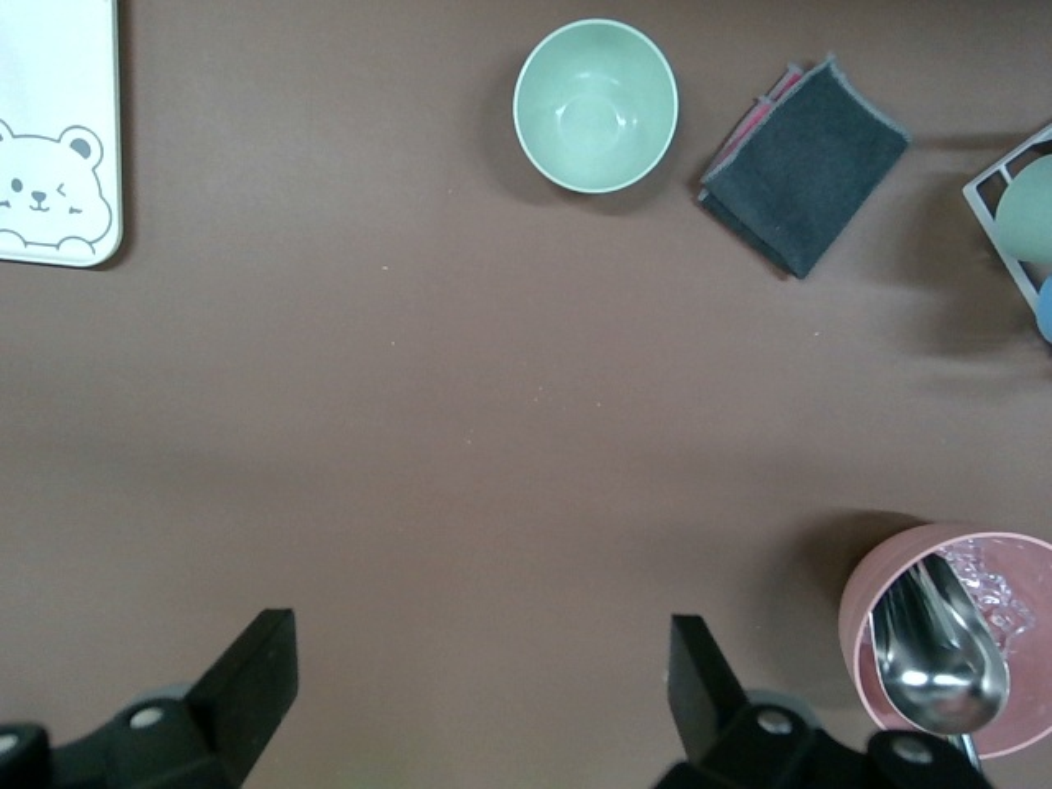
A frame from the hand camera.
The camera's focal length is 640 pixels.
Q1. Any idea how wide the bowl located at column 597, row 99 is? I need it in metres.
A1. 0.118 metres.

